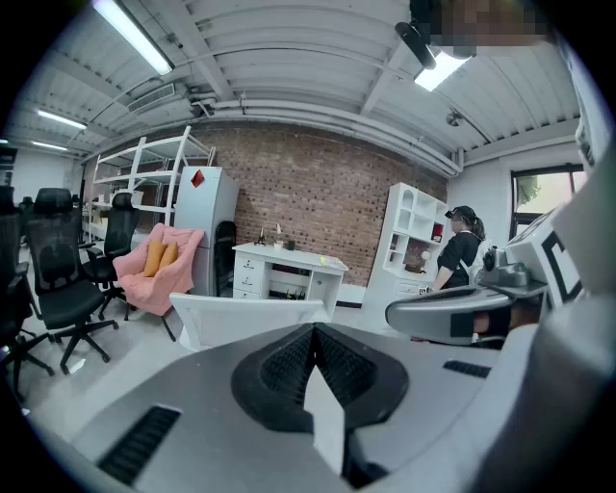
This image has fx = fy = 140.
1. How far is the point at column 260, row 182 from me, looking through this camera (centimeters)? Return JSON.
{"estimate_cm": 186.1}
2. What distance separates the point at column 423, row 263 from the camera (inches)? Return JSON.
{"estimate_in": 82.0}
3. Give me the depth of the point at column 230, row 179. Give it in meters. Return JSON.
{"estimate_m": 1.482}
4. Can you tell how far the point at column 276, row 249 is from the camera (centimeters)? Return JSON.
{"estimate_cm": 175.5}
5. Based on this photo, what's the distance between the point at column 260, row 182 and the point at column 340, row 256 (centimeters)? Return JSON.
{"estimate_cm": 154.3}
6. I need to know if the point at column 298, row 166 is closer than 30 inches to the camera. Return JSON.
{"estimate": false}
